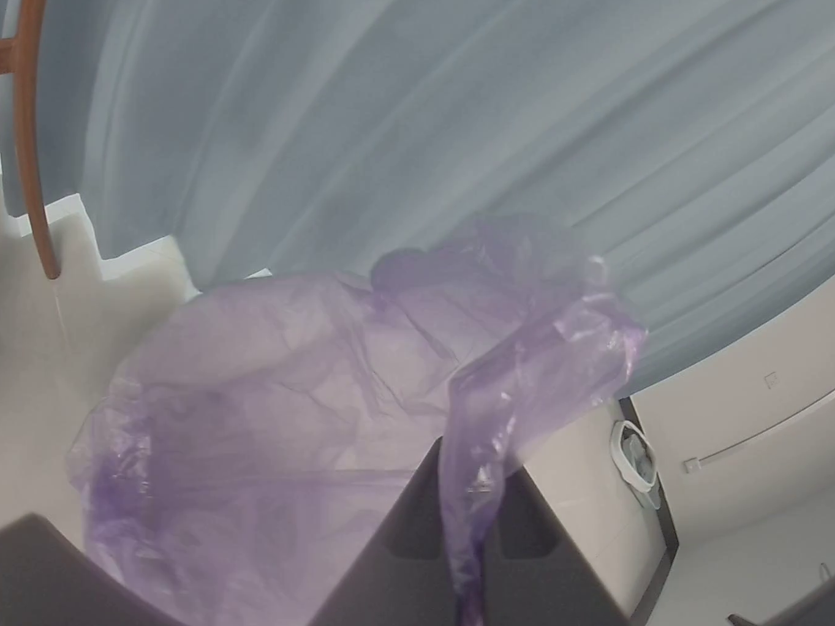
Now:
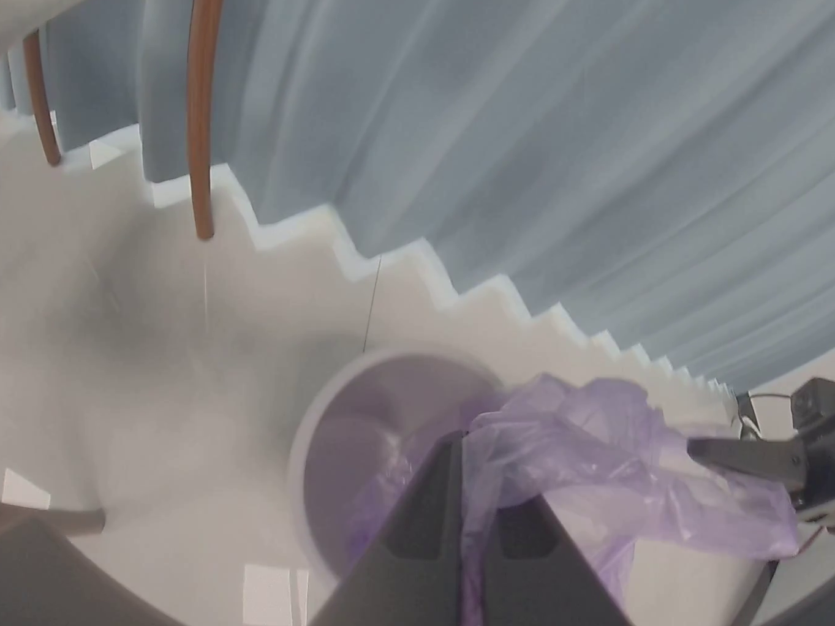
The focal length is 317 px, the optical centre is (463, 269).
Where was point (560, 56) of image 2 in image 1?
[362, 103]
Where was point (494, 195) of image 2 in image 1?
[320, 232]
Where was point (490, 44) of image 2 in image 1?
[280, 98]
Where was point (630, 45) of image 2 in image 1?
[442, 88]
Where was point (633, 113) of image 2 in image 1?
[439, 160]
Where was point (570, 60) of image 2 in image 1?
[380, 105]
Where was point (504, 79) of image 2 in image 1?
[294, 133]
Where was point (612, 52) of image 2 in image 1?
[426, 95]
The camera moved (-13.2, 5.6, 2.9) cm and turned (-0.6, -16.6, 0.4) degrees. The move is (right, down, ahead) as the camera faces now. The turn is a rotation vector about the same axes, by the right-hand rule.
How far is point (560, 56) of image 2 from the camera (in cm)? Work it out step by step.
Same point in image 1: (362, 103)
Lens distortion: too large to triangulate
Depth ~ 32.0 cm
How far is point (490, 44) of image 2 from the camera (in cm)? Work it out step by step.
Same point in image 1: (280, 98)
Lens distortion: too large to triangulate
Depth ~ 28.7 cm
